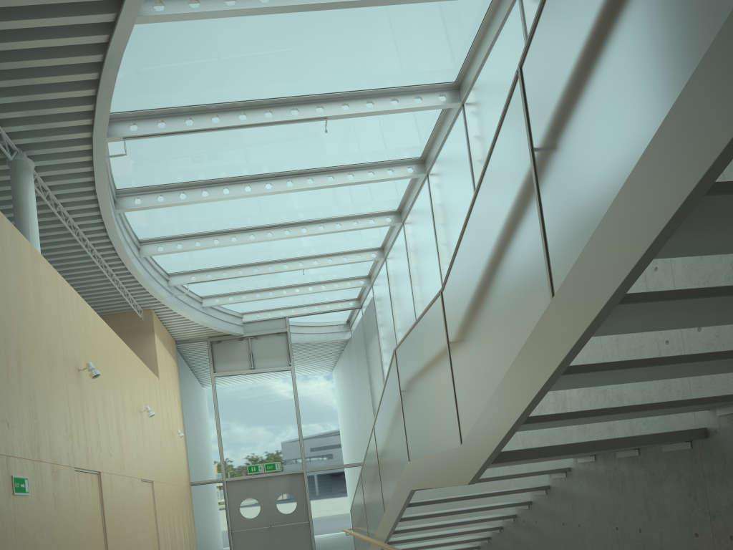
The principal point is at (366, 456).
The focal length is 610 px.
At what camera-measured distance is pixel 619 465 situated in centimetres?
486

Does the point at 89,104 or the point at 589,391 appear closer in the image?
the point at 589,391

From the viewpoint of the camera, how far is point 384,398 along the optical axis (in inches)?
241

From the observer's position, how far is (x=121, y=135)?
6689mm

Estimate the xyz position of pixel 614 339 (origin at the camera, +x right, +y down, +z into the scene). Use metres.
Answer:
(1.93, -0.91, 4.74)

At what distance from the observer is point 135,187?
8252mm

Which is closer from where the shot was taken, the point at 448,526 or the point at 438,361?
the point at 438,361

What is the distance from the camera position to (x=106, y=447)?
7484mm

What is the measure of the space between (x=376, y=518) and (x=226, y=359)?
30.1 ft

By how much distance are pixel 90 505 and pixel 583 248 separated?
237 inches

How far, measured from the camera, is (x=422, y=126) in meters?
8.09

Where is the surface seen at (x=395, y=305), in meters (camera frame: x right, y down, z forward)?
(0.57, -2.99, 12.01)

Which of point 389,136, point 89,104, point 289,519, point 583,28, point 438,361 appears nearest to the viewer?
point 583,28

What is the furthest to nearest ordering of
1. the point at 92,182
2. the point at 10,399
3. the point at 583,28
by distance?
the point at 92,182 > the point at 10,399 > the point at 583,28

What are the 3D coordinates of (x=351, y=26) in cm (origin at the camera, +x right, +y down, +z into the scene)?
(-15, -425, 601)

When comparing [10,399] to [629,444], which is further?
[10,399]

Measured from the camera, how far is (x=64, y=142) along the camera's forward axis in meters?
6.24

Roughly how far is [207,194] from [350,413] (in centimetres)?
747

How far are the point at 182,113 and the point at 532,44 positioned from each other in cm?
565

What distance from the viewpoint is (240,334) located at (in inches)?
595

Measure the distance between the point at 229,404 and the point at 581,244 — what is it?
13563mm

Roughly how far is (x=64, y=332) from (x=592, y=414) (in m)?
5.47

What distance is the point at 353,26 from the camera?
6.02 m
